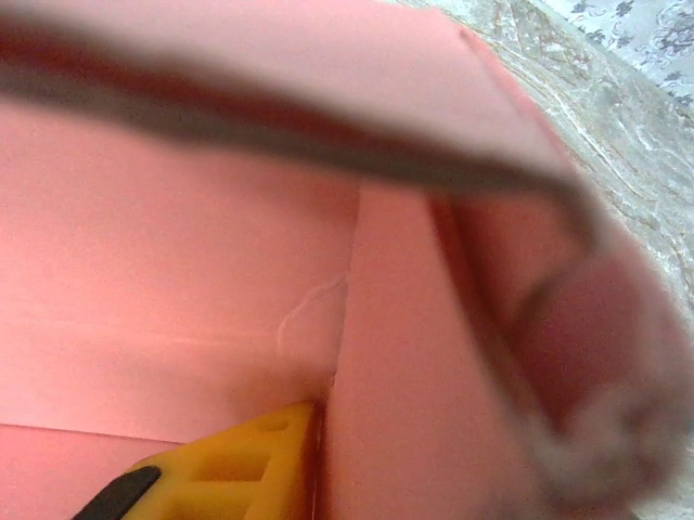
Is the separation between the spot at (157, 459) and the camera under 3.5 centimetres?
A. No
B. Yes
A
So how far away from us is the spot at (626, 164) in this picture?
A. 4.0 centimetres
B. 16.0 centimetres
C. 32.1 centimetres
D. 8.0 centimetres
C
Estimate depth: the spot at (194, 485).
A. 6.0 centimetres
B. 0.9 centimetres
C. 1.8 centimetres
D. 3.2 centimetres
A
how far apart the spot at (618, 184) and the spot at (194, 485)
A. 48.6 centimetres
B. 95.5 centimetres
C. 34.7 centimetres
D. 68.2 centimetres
C
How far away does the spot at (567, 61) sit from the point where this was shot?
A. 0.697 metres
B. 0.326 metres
B
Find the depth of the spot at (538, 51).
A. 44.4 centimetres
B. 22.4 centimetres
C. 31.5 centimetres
C
